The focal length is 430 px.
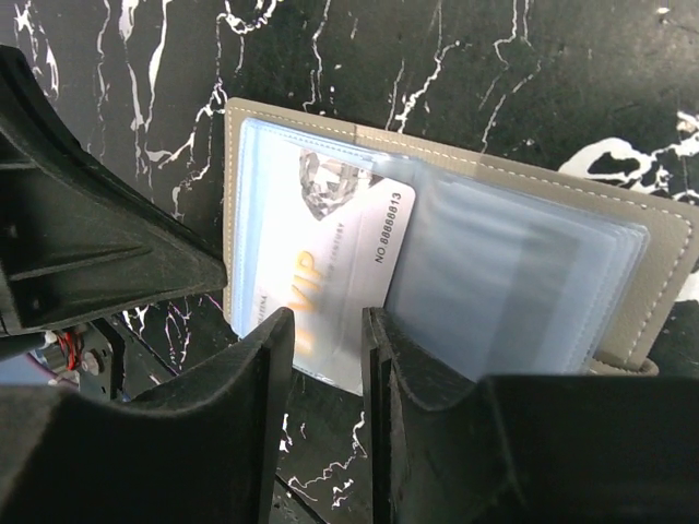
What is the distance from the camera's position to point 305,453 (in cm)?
21.5

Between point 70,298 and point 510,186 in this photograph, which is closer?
point 510,186

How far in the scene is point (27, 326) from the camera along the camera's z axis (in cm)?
15.9

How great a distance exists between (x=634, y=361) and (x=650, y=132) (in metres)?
0.062

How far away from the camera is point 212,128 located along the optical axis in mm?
190

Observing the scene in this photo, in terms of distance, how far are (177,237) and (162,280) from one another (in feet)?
0.066

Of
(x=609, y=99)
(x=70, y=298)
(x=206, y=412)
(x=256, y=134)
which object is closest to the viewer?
(x=206, y=412)

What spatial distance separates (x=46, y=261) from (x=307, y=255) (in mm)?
100

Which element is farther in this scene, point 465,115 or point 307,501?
point 307,501

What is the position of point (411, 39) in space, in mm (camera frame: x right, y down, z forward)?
(19, -69, 130)

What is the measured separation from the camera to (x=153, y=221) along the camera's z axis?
17.4 centimetres

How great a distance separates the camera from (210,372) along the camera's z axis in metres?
0.085

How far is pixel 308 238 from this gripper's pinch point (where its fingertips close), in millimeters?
28

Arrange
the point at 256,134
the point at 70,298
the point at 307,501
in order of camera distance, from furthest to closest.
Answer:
1. the point at 307,501
2. the point at 70,298
3. the point at 256,134

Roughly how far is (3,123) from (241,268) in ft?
0.296

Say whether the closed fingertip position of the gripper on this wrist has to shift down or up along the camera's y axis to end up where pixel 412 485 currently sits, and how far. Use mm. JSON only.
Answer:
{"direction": "down", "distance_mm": 16}

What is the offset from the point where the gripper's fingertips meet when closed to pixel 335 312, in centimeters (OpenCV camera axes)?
(0.3, 0.0, 1.0)

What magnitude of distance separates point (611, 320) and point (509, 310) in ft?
0.098

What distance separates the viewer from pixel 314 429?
20.6cm

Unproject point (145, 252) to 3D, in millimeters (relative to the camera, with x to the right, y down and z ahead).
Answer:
(-84, -5, 175)

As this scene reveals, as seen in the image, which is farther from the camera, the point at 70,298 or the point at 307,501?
the point at 307,501

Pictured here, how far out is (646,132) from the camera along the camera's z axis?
0.342 ft

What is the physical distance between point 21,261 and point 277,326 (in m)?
0.110

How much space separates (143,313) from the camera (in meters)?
0.272

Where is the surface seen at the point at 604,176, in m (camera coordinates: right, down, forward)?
(0.067, -0.024, 0.112)

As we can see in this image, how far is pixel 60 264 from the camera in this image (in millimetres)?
160

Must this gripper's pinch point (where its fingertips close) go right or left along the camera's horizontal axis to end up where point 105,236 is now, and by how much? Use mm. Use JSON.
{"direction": "left", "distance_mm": 88}
